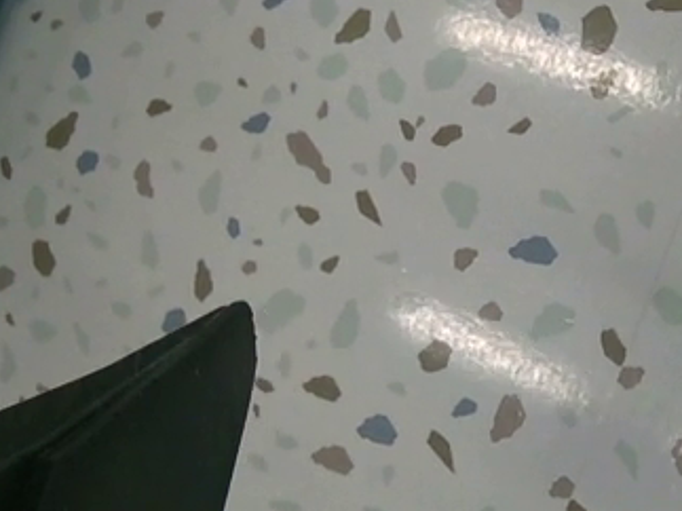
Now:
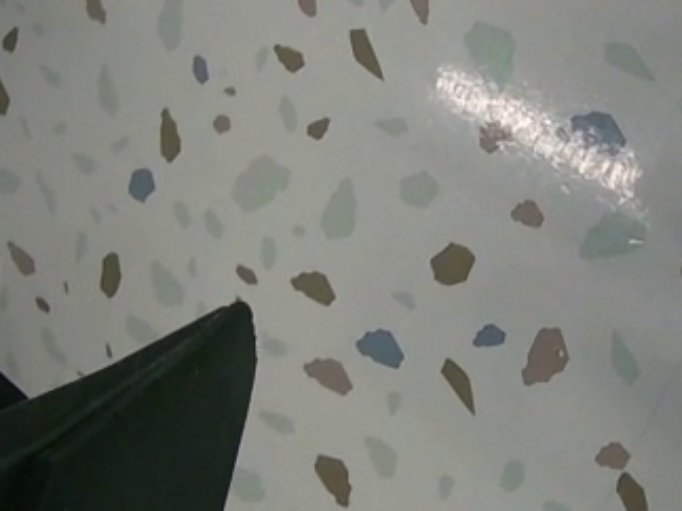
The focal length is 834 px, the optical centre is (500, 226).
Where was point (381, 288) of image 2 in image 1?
[378, 381]
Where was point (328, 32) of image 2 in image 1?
[339, 194]
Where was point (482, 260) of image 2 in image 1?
[457, 350]
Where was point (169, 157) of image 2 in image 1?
[202, 297]
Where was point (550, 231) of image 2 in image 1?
[507, 322]
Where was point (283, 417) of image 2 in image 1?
[292, 503]
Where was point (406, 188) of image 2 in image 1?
[399, 303]
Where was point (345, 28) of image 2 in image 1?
[352, 190]
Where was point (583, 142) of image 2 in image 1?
[528, 257]
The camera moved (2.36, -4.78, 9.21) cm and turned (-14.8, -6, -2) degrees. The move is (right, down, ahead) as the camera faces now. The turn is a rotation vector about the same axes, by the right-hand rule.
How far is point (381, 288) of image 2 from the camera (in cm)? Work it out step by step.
Same point in image 1: (378, 381)
Lens distortion: small
Without the rotation = (378, 381) rotated by (14.8, 6, 2) degrees = (466, 160)
Disparity in y = 160 - 288 = -128 px
Pixels from centre = 160 - 226 = -66 px
Depth = (focal length * move down - pixels from centre * move ahead) / disparity = (834 * (-4.78) - (-66) * 9.21) / (-128) = (-3986.52 - (-607.86)) / (-128) = -3378.66 / (-128) = 26.4 cm
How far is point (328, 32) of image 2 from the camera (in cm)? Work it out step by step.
Same point in image 1: (339, 194)
Lens distortion: small
Without the rotation = (339, 194) rotated by (14.8, 6, 2) degrees = (428, -31)
Disparity in x = 428 - 328 = 100 px
Pixels from centre = 428 - 500 = -72 px
Depth = (focal length * move right - pixels from centre * move ahead) / disparity = (834 * 2.36 - (-72) * 9.21) / 100 = (1968.24 - (-663.12)) / 100 = 2631.36 / 100 = 26.3 cm
